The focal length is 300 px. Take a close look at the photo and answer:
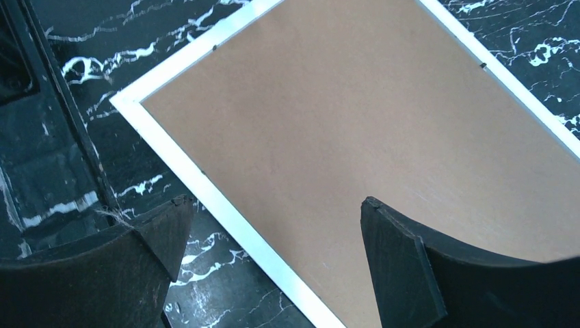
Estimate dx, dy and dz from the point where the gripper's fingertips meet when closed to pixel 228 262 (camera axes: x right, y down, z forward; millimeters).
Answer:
(-49, 70, 122)

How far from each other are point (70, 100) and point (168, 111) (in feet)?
0.330

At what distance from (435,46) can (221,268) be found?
33.1cm

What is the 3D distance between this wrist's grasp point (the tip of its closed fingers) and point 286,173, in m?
0.128

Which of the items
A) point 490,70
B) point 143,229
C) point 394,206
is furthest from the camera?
point 490,70

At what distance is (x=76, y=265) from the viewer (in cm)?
6.7

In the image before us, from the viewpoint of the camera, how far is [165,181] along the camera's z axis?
27.8 cm

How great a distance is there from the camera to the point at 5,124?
0.882 ft

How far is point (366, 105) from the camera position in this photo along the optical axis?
0.991ft

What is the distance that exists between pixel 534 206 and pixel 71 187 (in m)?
0.463

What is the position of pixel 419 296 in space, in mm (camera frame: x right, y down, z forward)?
(36, 36, 81)

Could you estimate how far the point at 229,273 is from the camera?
26.9 centimetres

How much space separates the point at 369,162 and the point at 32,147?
0.314m

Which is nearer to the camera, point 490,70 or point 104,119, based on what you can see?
point 104,119

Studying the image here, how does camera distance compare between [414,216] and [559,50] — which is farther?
[559,50]

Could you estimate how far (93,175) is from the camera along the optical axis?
271mm

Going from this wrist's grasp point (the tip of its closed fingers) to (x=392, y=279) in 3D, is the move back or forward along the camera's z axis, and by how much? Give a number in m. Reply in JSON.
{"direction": "back", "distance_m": 0.048}

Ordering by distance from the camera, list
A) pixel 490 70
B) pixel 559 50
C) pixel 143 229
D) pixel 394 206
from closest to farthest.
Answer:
pixel 143 229 < pixel 394 206 < pixel 490 70 < pixel 559 50

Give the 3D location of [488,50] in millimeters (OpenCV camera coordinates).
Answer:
(247, -146, 365)

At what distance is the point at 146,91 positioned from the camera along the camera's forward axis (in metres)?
0.269

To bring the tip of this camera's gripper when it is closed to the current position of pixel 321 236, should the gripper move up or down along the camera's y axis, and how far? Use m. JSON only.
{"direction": "down", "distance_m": 0.045}

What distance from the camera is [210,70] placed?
0.936 feet

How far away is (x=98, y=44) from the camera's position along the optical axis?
29.5 centimetres

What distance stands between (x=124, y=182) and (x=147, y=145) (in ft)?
0.130

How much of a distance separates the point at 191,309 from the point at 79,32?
29.1 cm

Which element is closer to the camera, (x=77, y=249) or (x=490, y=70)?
(x=77, y=249)

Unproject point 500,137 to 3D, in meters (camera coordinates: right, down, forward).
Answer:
(0.231, -0.032, 0.323)
